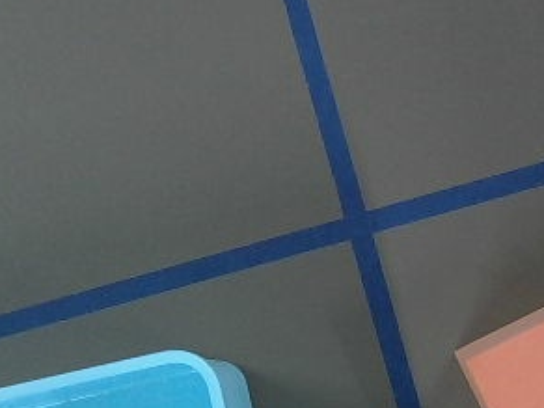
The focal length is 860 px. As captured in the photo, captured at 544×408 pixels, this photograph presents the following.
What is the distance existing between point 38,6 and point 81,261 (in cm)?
11.7

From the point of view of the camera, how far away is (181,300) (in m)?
0.382

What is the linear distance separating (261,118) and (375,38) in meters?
0.061

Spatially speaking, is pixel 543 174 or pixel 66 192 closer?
pixel 543 174

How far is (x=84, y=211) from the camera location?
0.392m

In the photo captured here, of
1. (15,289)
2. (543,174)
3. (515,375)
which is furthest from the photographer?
(15,289)

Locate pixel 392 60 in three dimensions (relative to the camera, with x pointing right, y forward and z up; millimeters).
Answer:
(53, 382, 63)

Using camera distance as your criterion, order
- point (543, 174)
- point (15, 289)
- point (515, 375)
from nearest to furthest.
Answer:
point (515, 375)
point (543, 174)
point (15, 289)

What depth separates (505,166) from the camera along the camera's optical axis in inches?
14.58

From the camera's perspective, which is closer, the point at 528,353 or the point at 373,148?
the point at 528,353

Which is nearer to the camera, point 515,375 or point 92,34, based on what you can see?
point 515,375

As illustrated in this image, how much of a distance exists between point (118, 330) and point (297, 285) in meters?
0.081

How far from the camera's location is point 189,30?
0.394 m

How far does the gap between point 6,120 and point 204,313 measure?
4.91 inches

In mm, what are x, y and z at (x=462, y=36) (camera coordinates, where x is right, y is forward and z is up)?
(84, 379, 73)

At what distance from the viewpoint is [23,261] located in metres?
0.393

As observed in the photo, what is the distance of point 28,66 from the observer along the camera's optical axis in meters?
0.402

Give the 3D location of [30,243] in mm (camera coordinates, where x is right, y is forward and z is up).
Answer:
(-107, 393, -18)

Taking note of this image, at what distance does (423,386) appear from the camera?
365 mm

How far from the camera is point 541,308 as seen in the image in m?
0.359

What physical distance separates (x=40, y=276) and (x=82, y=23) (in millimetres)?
115

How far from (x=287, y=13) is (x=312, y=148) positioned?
61mm

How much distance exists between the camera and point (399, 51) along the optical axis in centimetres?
38.2
